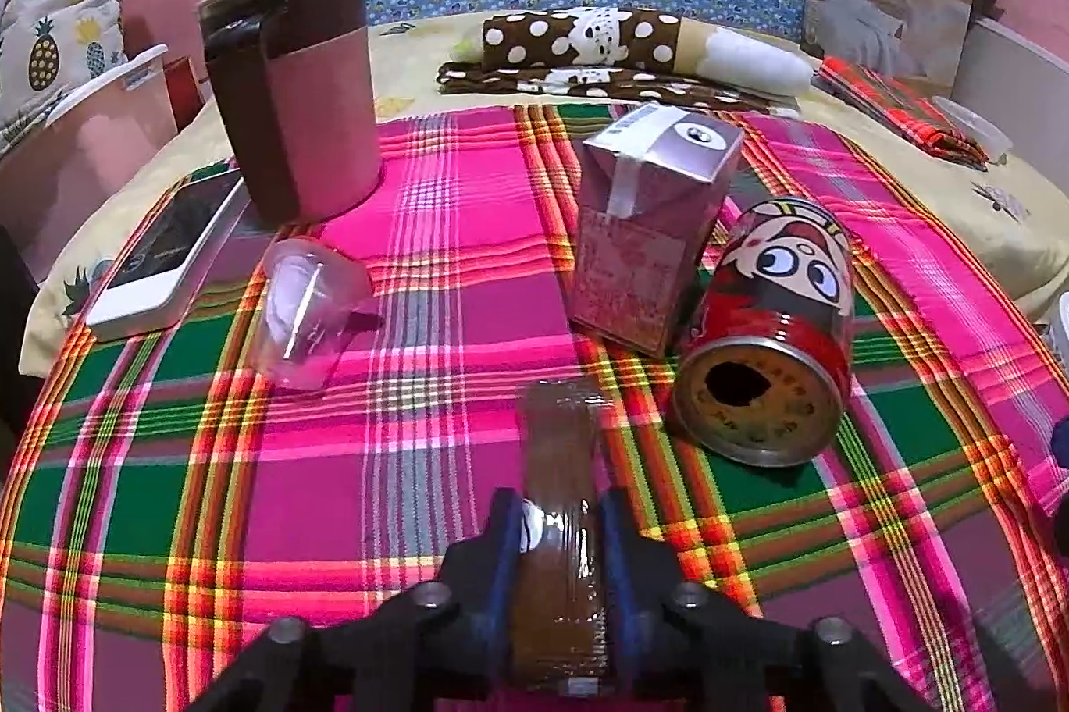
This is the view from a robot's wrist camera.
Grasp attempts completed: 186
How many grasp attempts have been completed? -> 186 grasp attempts
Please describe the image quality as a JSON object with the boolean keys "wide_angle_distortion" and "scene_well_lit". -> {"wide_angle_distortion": true, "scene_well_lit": true}
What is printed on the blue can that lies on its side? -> The can is red rather than blue, and it bears a cartoon face with large eyes.
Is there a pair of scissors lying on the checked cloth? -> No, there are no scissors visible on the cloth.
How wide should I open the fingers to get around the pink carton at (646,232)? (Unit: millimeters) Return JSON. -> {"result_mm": 38}
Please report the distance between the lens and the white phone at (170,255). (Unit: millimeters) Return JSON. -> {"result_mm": 187}
